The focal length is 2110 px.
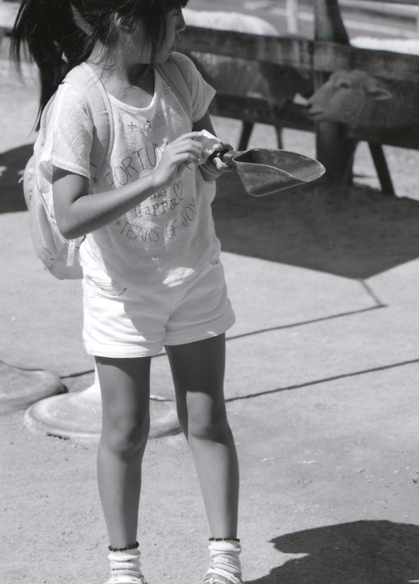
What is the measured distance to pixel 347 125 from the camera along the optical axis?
14.0 metres

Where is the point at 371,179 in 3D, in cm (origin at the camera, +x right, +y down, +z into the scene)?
(132, -91, 1712)

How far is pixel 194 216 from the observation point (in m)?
4.67

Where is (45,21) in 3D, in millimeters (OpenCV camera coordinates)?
(-368, -607, 4722)

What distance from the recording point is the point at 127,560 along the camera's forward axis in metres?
4.78

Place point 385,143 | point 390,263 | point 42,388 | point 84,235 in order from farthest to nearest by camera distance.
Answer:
point 385,143 → point 390,263 → point 42,388 → point 84,235

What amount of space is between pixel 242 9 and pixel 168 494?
29158 millimetres

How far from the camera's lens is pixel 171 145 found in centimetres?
417

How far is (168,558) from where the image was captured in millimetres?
5364

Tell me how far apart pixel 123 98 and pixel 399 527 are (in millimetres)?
1755

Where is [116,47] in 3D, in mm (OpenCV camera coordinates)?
(-197, -520, 4472)

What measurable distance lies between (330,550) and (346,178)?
345 inches

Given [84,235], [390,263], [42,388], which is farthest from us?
[390,263]

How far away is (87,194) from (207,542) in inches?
58.0

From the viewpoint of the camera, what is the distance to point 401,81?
1373 cm

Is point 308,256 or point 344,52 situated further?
point 344,52

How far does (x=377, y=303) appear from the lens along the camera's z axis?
31.4ft

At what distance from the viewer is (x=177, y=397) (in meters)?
4.92

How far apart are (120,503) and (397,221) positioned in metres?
7.64

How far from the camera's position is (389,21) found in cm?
3412

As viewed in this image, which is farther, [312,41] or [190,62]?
[312,41]

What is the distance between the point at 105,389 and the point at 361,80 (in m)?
9.16
